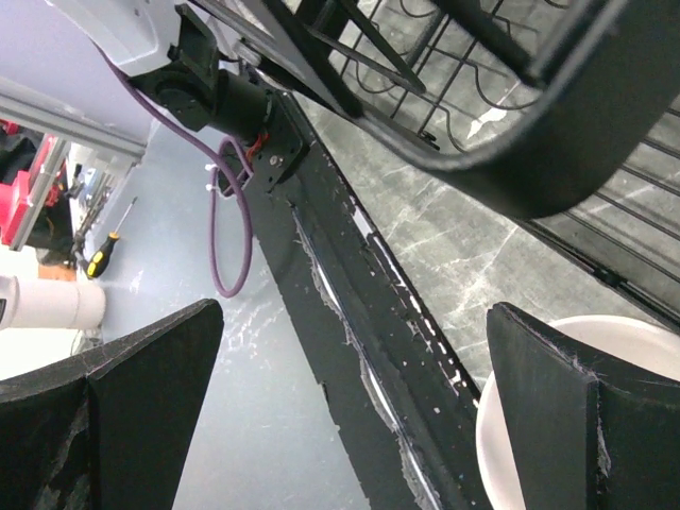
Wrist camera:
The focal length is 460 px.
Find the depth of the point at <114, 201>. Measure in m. 0.845 m
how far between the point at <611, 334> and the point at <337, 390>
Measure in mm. 231 mm
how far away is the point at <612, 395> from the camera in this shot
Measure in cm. 7.0 cm
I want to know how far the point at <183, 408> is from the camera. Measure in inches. 4.9 in
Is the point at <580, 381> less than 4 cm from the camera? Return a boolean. false
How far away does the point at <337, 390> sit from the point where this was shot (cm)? 37.3 cm
